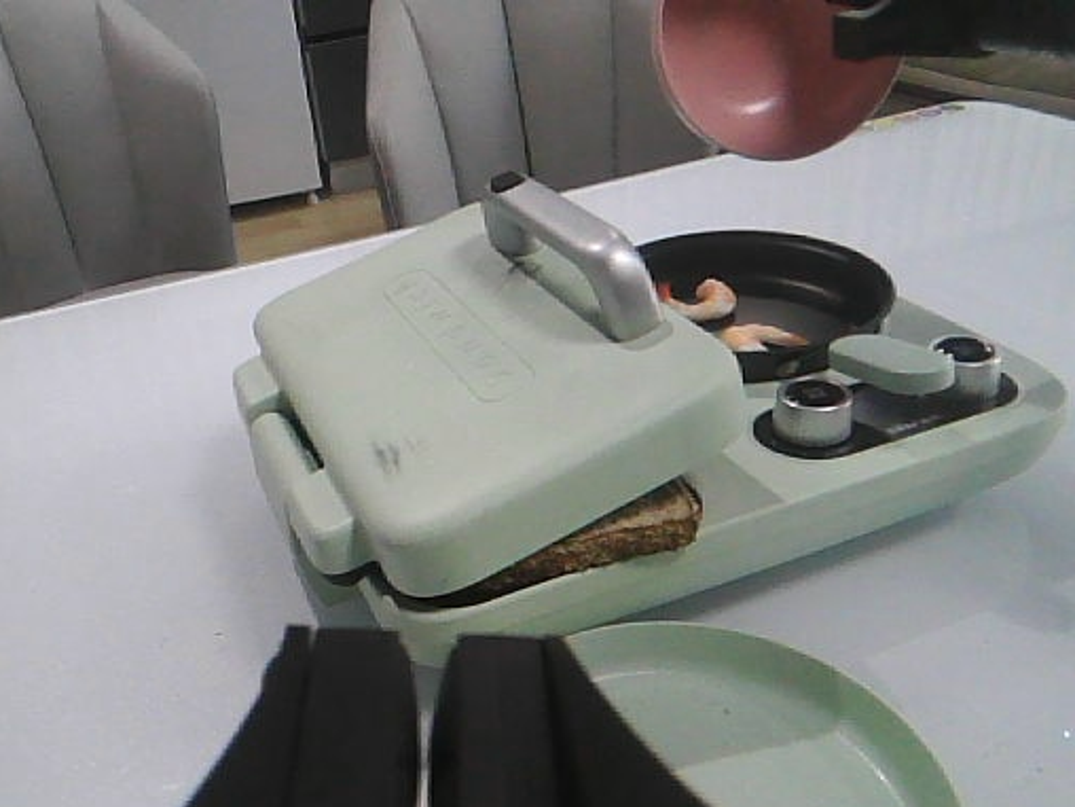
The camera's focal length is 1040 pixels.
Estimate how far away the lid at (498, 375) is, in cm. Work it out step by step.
Actual size ≈ 18.1 cm
Edges: (277, 496), (652, 292)
Size in pixels = √((652 - 277)² + (496 - 292)²) = 427 px
Depth = focal length · actual size / size in pixels = 1040 · 18.1 / 427 = 44.1 cm
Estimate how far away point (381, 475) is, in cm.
41.6
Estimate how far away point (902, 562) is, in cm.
48.7
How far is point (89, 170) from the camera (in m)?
1.656
